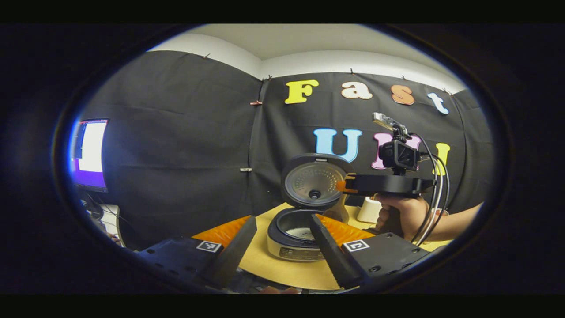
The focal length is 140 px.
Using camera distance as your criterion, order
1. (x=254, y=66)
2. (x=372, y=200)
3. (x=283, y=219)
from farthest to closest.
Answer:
(x=254, y=66) → (x=372, y=200) → (x=283, y=219)

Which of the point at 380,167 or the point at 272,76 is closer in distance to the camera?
the point at 380,167

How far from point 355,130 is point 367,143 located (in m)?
0.133

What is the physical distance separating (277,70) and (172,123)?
1166 mm

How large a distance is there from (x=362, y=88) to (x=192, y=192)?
4.729ft

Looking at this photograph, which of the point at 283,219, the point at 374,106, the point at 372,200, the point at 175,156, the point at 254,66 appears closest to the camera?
the point at 283,219

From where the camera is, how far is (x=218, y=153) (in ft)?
2.971

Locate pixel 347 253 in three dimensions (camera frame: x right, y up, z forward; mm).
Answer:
(40, -65, 63)

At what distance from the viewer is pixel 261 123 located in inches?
43.70

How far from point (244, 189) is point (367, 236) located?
113.7 centimetres

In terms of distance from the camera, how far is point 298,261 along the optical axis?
32.5 cm

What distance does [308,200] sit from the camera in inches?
19.06

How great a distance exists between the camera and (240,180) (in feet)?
3.597

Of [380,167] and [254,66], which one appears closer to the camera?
[380,167]

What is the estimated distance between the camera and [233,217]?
1040mm

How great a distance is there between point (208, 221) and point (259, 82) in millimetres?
1425

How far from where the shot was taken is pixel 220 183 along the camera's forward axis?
37.10 inches

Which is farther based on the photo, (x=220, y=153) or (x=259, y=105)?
(x=259, y=105)

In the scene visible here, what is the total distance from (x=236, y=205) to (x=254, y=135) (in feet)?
2.229

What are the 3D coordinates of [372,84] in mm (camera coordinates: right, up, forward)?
(675, 670, 741)

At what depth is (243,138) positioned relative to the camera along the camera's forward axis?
1073mm

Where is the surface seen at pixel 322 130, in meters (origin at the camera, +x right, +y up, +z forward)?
(0.271, 0.251, 0.929)

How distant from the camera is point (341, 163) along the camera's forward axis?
382 millimetres
